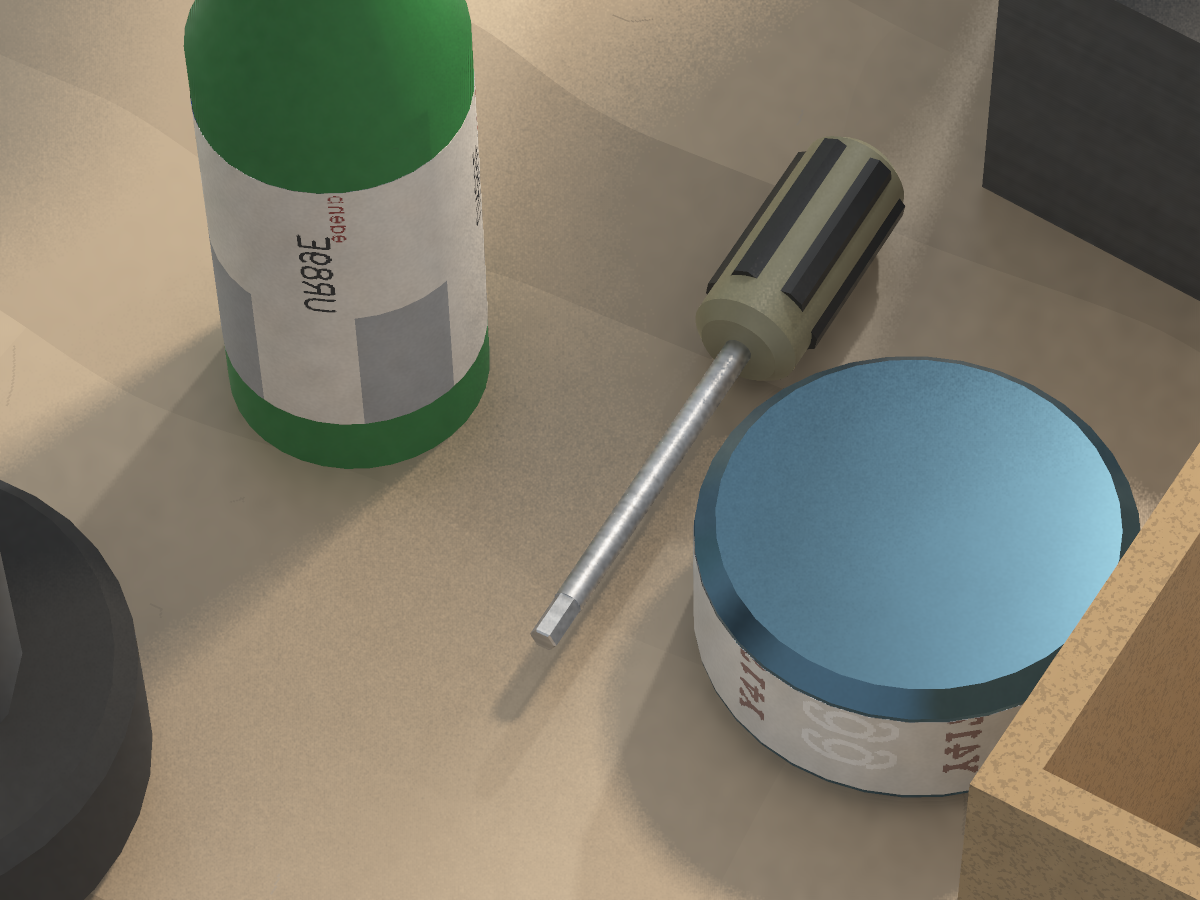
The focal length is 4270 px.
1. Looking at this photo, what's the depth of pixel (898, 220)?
about 88.4 cm
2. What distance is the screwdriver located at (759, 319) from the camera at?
about 85.3 cm
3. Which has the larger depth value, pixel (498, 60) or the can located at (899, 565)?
pixel (498, 60)
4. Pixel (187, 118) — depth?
about 91.7 cm
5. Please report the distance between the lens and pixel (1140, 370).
about 87.3 cm
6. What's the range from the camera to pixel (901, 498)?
about 81.1 cm
